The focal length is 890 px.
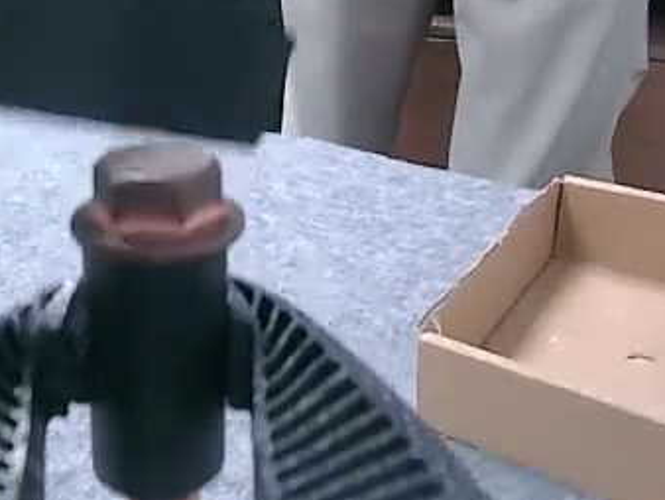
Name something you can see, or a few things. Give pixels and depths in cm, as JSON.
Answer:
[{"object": "black sleeve", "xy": [156, 386], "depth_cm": 11.4}, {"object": "single bolt", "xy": [156, 209], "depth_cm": 10.8}]

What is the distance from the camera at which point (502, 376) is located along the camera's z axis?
307 millimetres

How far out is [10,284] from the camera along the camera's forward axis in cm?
43.0

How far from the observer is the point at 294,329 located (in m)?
0.11

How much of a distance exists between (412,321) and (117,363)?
0.29 metres

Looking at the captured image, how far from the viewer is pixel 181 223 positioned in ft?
0.36

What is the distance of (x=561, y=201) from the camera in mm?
435

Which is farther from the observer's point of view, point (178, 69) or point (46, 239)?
point (46, 239)

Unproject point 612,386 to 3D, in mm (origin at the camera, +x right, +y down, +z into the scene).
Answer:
(106, 51, 365)

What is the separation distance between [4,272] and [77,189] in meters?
0.09

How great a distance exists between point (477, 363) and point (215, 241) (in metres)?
0.21

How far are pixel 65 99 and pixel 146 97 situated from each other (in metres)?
0.01

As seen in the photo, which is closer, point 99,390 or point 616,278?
point 99,390

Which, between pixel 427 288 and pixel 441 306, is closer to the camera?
pixel 441 306

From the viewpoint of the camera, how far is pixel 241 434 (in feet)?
1.11

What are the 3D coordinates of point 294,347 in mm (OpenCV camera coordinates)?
(-5, 12, 112)

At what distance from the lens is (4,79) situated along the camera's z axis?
0.345ft

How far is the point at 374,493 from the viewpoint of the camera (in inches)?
3.56
